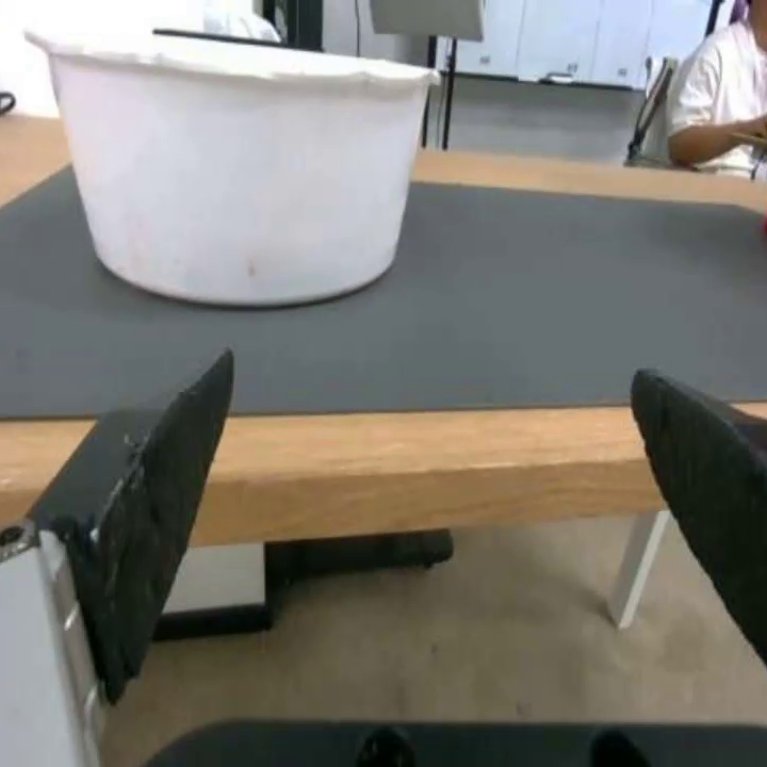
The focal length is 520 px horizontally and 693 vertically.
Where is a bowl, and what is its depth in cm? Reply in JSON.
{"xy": [238, 169], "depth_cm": 25.1}
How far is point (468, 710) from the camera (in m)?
1.025
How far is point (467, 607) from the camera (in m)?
1.210
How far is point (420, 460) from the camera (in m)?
0.215
